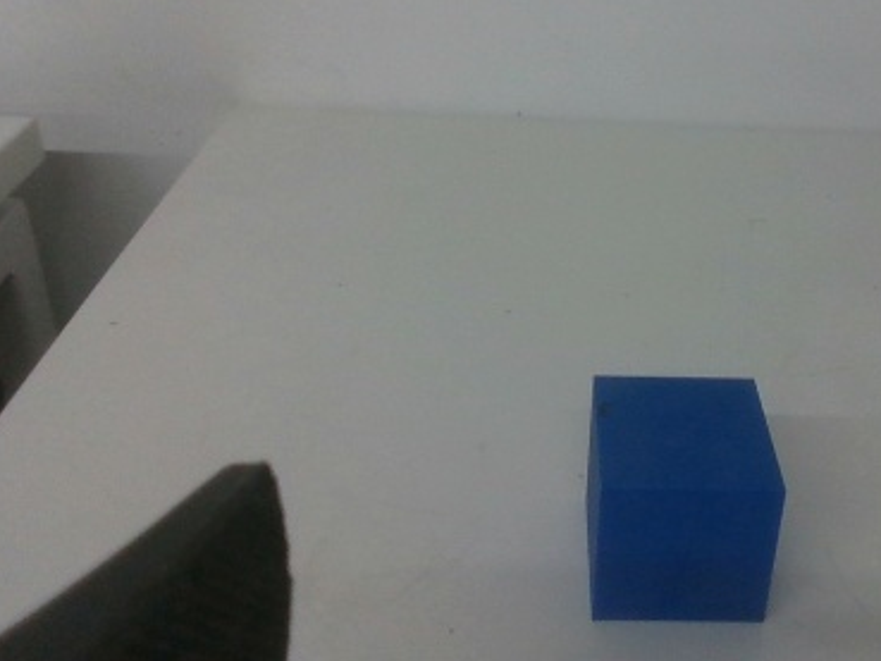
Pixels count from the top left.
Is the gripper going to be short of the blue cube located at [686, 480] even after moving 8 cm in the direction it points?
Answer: Yes
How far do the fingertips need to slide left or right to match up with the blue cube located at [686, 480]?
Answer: 2.2 cm right, roughly.
